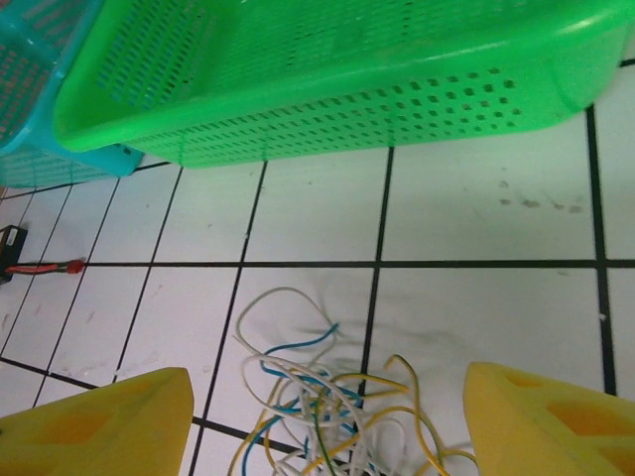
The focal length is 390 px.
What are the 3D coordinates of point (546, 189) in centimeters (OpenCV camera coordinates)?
(10.7, -2.4, 18.1)

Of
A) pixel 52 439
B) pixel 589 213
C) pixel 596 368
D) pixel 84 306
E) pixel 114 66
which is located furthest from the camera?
pixel 84 306

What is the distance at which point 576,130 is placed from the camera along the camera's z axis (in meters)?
0.184

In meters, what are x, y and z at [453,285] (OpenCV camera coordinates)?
(0.066, 0.021, 0.188)

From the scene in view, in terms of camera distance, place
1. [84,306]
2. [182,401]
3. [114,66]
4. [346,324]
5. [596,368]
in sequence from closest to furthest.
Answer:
[182,401] → [596,368] → [346,324] → [114,66] → [84,306]

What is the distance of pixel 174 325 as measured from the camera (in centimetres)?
27.8

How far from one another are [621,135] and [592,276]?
6.7 centimetres

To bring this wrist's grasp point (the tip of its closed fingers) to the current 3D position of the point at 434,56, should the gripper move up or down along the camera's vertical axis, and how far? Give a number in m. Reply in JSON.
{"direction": "up", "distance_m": 0.092}

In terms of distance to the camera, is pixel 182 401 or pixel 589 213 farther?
pixel 589 213

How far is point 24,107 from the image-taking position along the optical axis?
21.69 inches

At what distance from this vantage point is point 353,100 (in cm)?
17.7

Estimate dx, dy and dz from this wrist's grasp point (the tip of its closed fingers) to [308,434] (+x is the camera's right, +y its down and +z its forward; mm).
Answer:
(-7, 61, 100)

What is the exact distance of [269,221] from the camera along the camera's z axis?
10.51 inches

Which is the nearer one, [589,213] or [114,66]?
[589,213]

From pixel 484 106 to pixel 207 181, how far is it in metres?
0.222

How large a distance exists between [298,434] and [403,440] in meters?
0.056

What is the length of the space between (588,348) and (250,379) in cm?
16.8

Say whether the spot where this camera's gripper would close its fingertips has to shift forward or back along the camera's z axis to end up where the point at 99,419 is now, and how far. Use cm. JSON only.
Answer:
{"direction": "back", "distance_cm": 2.3}

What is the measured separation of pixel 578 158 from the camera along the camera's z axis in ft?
0.588

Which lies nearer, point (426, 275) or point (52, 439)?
point (52, 439)

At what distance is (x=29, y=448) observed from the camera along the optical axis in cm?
6.0

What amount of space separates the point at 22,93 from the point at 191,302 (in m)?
0.496

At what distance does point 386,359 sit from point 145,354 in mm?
185

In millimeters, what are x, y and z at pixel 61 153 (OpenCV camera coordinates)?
(-214, -74, 324)

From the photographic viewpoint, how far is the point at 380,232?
0.719ft

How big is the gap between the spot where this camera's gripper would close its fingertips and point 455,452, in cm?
10.1

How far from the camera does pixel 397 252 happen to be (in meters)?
0.210
